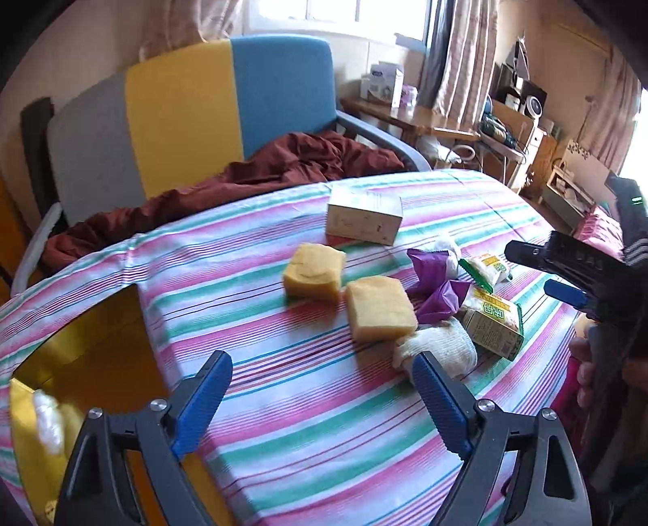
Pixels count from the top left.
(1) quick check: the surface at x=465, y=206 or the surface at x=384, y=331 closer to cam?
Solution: the surface at x=384, y=331
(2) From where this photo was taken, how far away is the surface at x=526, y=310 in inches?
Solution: approximately 10.6 inches
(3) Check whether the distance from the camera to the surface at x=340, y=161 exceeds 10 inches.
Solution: yes
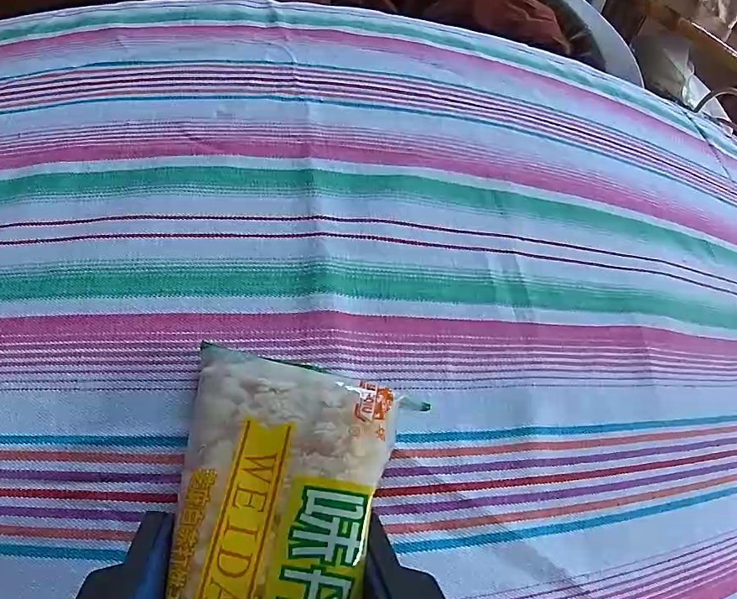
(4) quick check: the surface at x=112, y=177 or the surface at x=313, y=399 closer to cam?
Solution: the surface at x=313, y=399
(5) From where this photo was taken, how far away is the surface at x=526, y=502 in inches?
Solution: approximately 5.5 inches
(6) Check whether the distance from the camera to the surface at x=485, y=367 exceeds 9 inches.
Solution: no
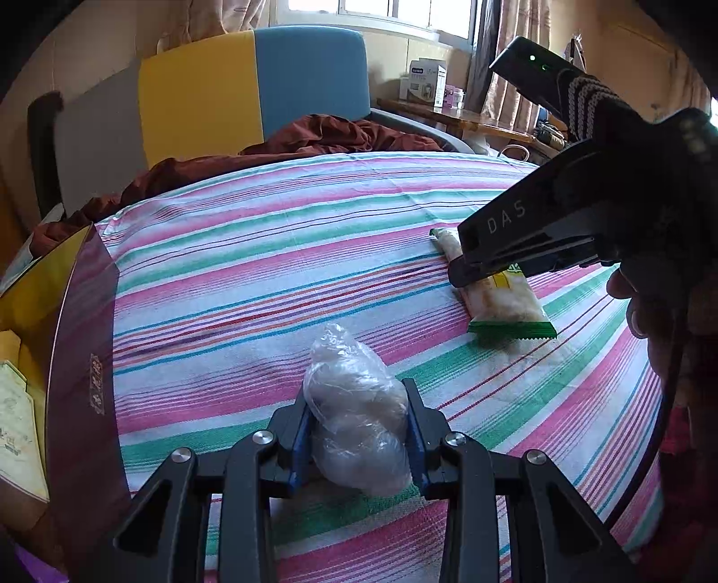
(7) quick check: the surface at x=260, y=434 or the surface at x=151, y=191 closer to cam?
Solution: the surface at x=260, y=434
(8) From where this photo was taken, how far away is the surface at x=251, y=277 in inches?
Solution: approximately 6.9 inches
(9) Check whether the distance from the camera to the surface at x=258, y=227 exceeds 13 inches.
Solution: no
